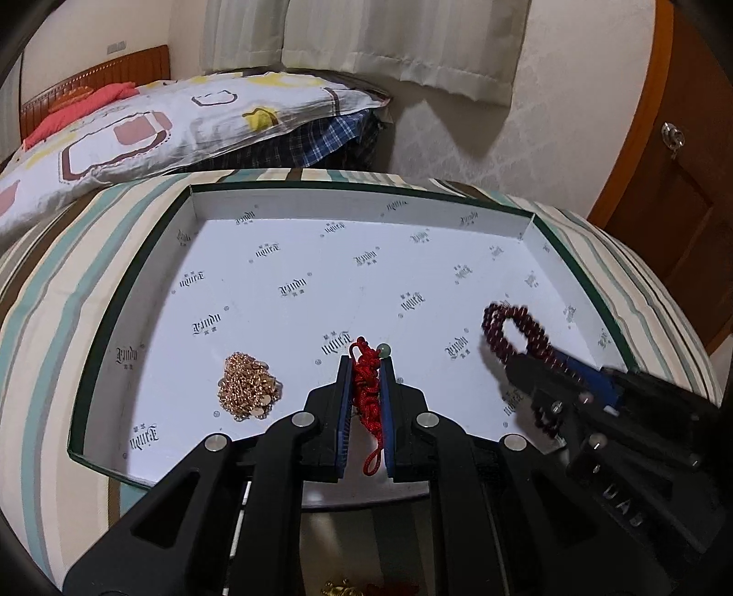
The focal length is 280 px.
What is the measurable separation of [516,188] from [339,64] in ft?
2.209

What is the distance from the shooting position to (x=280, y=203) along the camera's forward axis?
8.42 inches

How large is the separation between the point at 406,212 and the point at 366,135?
30.13 inches

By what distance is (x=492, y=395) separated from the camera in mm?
143

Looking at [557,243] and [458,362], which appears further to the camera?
[557,243]

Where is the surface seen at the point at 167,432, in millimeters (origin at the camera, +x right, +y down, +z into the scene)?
(-96, 65, 100)

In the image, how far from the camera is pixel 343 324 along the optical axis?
0.534 ft

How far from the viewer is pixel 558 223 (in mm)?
364

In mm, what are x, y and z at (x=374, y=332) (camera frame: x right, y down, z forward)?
(4, 21, 162)

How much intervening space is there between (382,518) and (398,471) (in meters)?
0.058

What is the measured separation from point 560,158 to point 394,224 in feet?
2.270

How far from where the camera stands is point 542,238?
23.9 cm

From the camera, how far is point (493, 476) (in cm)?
6.1

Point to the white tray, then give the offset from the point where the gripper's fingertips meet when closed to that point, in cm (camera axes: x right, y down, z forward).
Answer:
(458, 215), offset (8.4, -10.9, 11.2)

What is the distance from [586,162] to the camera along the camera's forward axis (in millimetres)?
531

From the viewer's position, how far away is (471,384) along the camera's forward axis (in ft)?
0.483

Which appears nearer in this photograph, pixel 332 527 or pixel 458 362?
pixel 332 527

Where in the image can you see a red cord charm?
[367,389]
